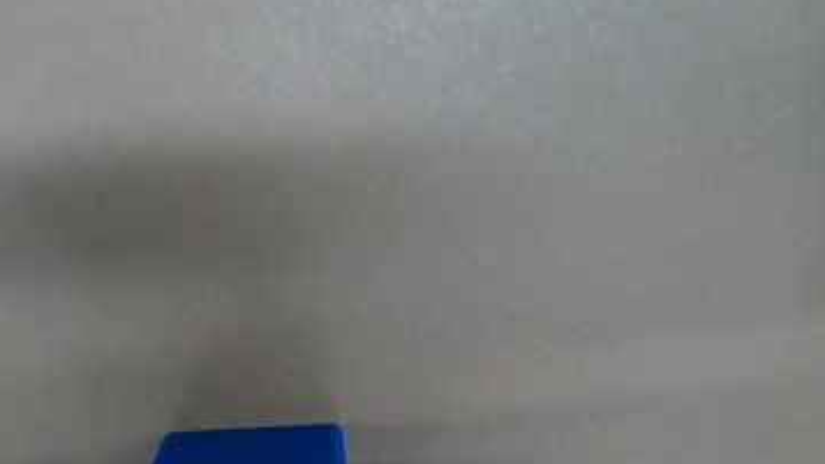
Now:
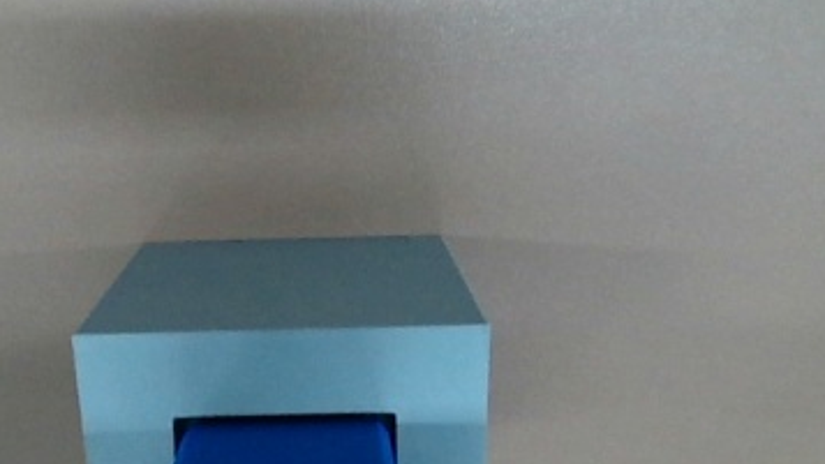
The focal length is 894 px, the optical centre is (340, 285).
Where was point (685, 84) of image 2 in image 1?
out of view
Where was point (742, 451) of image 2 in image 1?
out of view
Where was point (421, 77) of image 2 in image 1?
out of view
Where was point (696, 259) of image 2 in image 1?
out of view
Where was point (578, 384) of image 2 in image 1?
out of view
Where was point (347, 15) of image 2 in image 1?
out of view
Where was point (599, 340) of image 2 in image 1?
out of view
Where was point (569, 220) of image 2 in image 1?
out of view
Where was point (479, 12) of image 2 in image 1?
out of view
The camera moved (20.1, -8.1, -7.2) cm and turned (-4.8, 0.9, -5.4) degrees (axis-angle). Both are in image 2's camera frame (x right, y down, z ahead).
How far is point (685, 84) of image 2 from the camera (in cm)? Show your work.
Same point in image 1: out of view, so can't triangulate
Depth by eye ≈ 25.0 cm
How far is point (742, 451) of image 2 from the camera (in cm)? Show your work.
Same point in image 1: out of view, so can't triangulate
Depth by eye ≈ 28.4 cm
